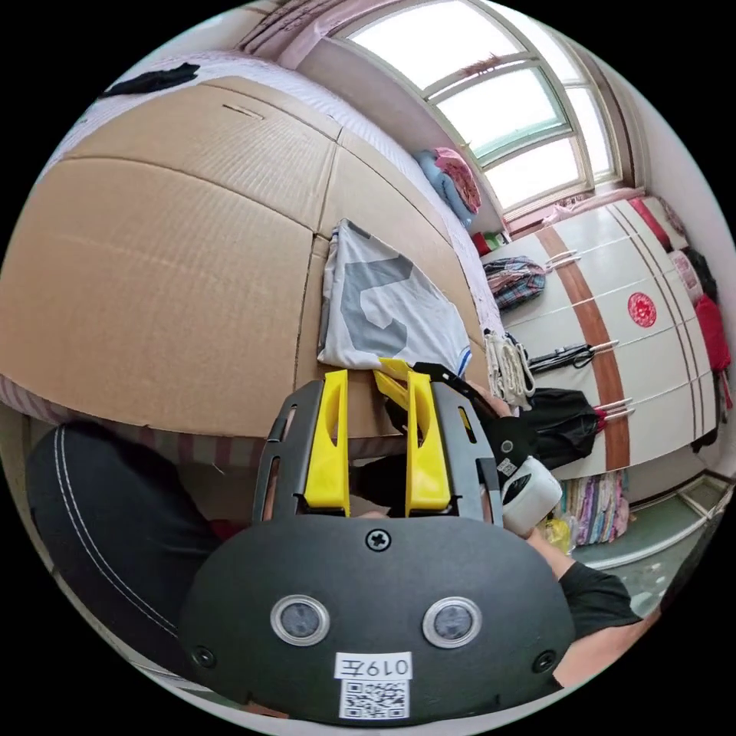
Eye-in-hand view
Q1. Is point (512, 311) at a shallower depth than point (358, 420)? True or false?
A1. false

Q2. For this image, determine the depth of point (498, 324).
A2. 1.47m

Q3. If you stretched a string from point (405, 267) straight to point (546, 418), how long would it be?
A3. 2.13m

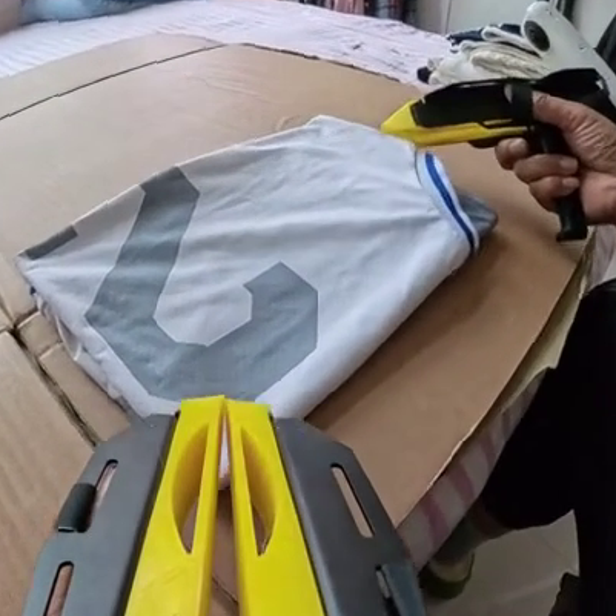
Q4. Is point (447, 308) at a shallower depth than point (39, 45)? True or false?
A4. true

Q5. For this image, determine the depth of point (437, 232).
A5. 0.39m

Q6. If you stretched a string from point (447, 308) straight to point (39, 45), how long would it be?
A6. 1.68m

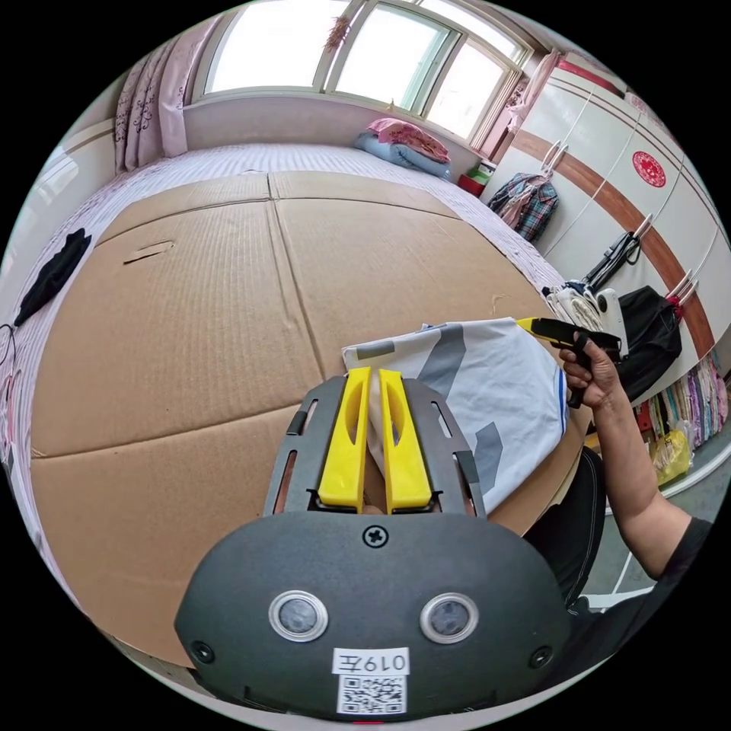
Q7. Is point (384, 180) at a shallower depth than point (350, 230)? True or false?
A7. false

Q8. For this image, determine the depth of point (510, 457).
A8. 0.26m

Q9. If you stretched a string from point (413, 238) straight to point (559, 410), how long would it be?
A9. 0.52m

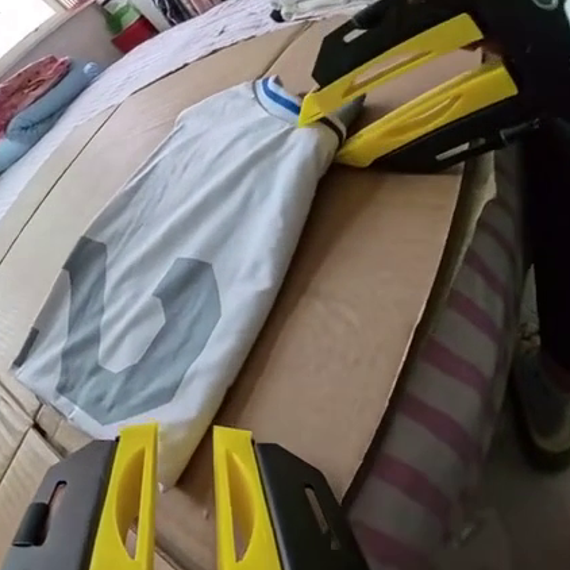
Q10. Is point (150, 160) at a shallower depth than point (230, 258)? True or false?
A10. false

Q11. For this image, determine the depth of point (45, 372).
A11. 0.31m

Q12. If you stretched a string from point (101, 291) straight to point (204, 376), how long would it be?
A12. 0.17m

